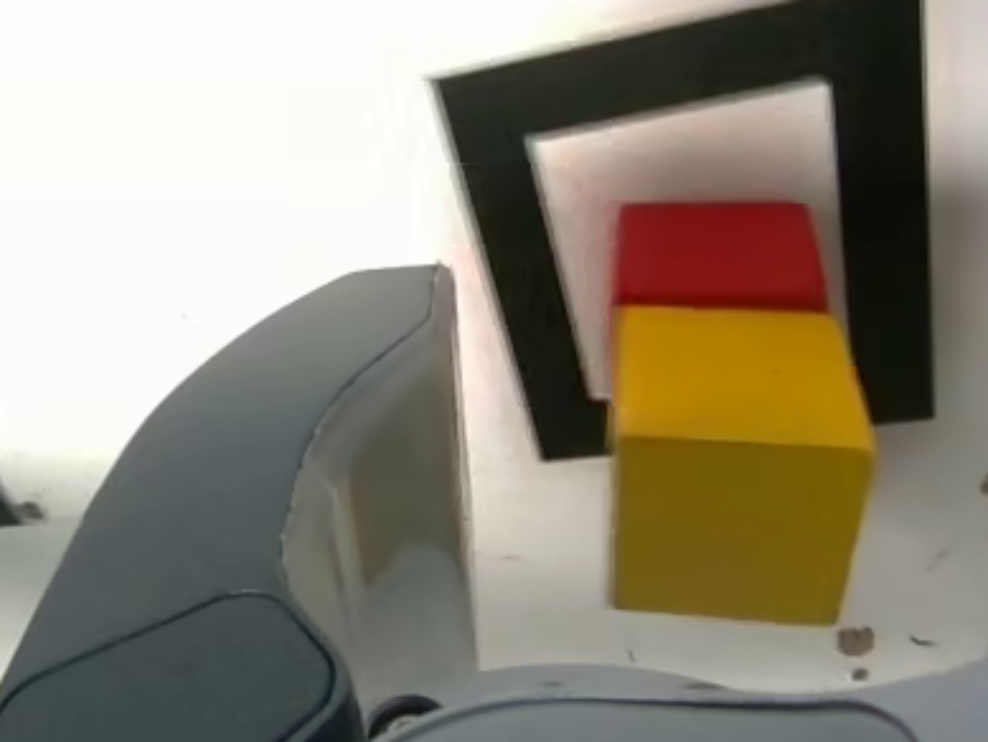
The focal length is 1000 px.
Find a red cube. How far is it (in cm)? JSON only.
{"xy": [720, 255], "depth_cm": 19.7}
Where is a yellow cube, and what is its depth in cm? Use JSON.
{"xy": [740, 461], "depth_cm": 15.6}
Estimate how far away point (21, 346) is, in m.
0.28
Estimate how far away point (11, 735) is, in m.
0.07
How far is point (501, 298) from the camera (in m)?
0.24
